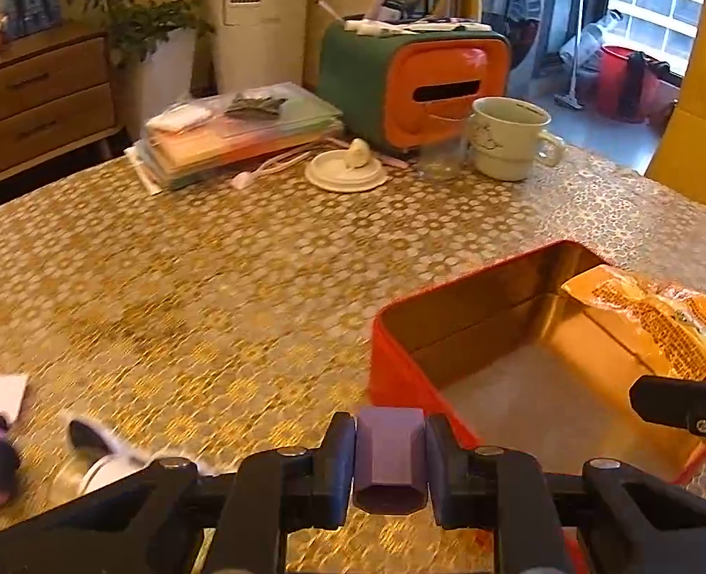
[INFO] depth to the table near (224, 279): 0.428 metres
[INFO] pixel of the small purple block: (390, 456)
